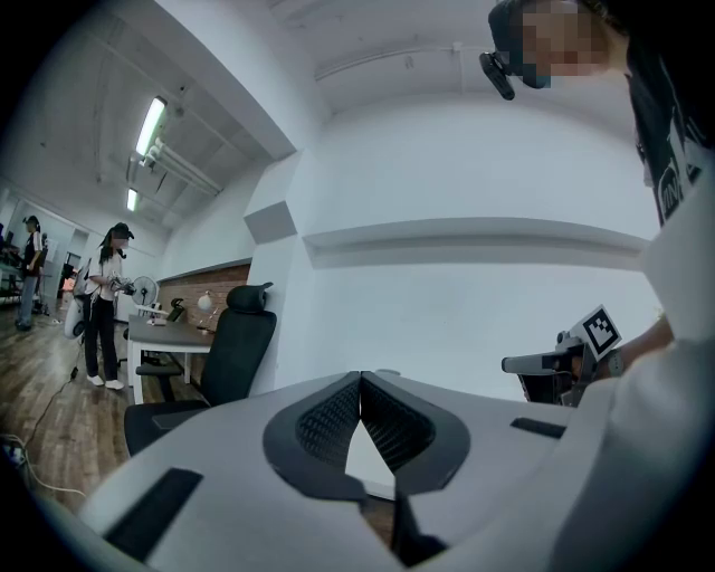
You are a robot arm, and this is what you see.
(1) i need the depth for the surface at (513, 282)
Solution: Around 63.5 centimeters.
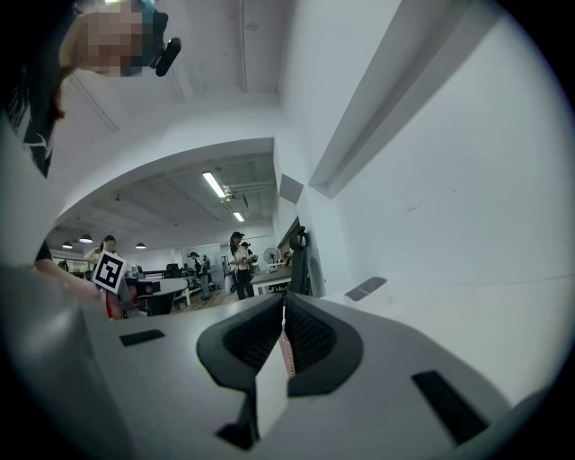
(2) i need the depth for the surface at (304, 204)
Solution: Around 112.2 centimeters.
